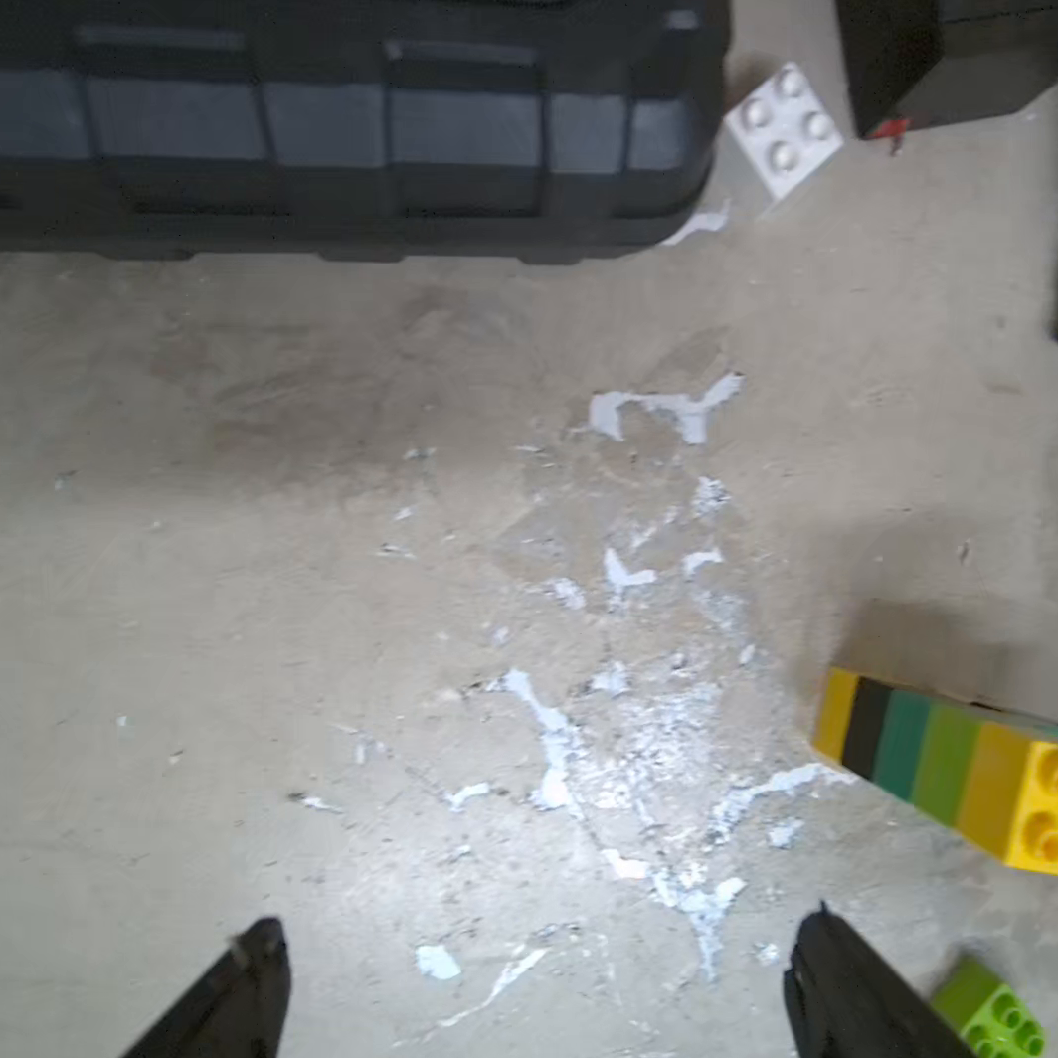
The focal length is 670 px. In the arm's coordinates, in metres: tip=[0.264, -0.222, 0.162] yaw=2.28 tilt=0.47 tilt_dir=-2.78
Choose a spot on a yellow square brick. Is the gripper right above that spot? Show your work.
Yellow square brick: at (1051, 794)
Spot straight below the gripper: (485, 712)
Error right in the image ≈ 0.138 m
Error up in the image ≈ -0.004 m
Image right, in the arm's axes = (cos(yaw), sin(yaw)) = (cos(2.28), sin(2.28)) = (-0.651, 0.759)
Image up, in the arm's axes = (-sin(yaw), cos(yaw)) = (-0.759, -0.651)
Move = error right × image right + error up × image up = 0.138 × (-0.651, 0.759) + (-0.004) × (-0.759, -0.651) = (-0.087, 0.107) m
New position = tip + move = (0.264, -0.222) + (-0.087, 0.107) = (0.177, -0.115) m
Length of the move = √((-0.087)² + 0.107²) = 0.138 m
Lined up (within 0.02 m)? 0.138 ≥ 0.02, so no
